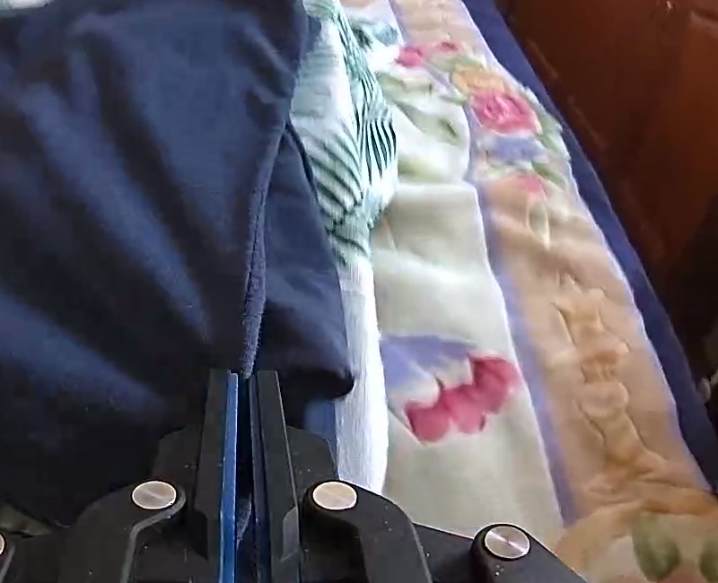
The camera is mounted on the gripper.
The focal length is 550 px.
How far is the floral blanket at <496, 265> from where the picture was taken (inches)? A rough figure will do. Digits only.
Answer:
23
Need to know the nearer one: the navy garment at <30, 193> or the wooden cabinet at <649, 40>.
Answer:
navy garment
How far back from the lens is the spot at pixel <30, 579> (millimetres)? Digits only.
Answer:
57
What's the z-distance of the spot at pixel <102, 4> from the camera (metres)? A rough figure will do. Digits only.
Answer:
0.28
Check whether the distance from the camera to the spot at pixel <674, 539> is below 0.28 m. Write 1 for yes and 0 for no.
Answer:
0
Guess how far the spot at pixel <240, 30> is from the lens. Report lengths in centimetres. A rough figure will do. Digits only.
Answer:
26
